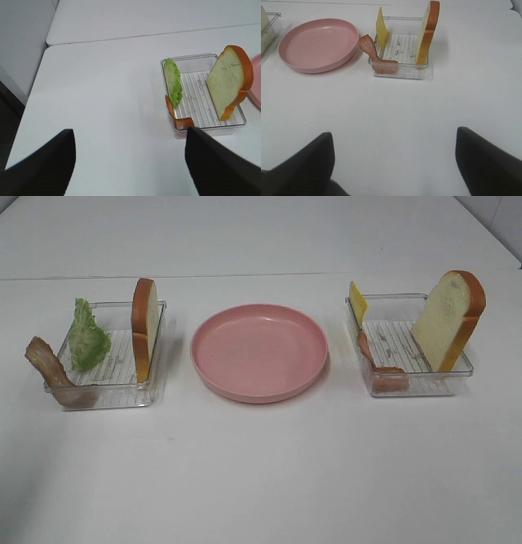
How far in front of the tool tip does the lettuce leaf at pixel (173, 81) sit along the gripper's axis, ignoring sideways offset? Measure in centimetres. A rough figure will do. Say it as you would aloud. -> thirty centimetres
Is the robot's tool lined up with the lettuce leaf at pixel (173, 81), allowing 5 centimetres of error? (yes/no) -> no
